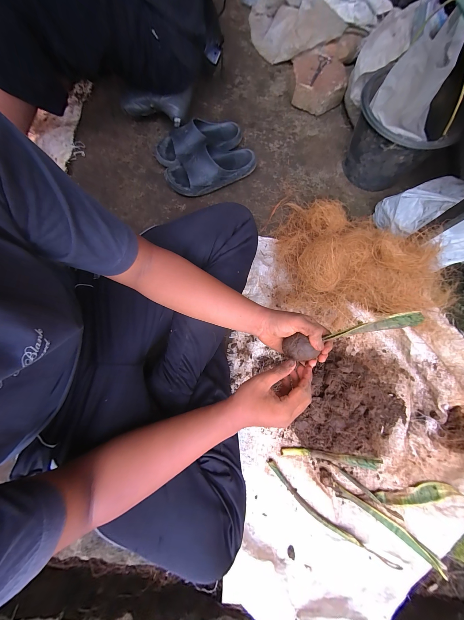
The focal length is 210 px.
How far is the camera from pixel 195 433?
12.85 inches

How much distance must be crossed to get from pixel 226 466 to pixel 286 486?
0.751ft

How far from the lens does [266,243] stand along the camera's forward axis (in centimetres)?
66.0

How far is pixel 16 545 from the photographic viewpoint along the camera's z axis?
0.205 metres

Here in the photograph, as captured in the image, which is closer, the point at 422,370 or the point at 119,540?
the point at 119,540

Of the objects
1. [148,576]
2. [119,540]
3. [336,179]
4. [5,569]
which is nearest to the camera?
[5,569]

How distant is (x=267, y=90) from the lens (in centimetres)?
81.5

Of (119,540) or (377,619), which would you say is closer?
(119,540)

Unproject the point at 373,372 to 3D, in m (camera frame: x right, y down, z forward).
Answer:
(0.388, 0.171, 0.568)

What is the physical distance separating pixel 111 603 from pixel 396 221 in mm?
1198

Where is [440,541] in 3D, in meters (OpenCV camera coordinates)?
(0.475, 0.526, 0.471)

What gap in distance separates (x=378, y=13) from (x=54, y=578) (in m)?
2.093

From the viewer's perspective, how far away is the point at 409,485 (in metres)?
0.508

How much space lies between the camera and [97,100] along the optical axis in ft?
2.239

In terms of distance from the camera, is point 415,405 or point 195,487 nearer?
point 195,487

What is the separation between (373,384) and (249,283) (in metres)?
0.427

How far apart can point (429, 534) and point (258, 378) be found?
59.5 centimetres

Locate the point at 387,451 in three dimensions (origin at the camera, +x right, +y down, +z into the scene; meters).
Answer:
(0.395, 0.357, 0.523)

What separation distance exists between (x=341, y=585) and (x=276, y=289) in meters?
0.718

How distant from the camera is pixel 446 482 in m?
0.503

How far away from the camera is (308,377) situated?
0.344 metres

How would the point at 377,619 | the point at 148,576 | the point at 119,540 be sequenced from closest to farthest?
the point at 119,540, the point at 377,619, the point at 148,576

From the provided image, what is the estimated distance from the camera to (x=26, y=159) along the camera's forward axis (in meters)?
0.198
